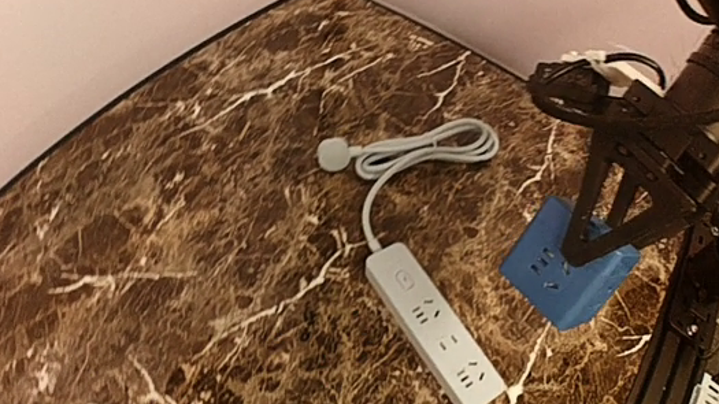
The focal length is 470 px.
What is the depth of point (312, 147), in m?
0.544
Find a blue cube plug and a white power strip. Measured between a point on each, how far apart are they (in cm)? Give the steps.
Blue cube plug: pixel (569, 295), depth ≈ 25.6 cm
White power strip: pixel (447, 347), depth ≈ 40.4 cm
Difference across the image ≈ 8.5 cm
Depth difference = 40.4 - 25.6 = 14.8 cm
Straight-line distance = sqrt(difference across the image^2 + depth difference^2) = sqrt(8.5^2 + 14.8^2) = 17.1 cm
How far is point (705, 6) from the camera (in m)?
0.170
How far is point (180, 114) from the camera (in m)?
0.547
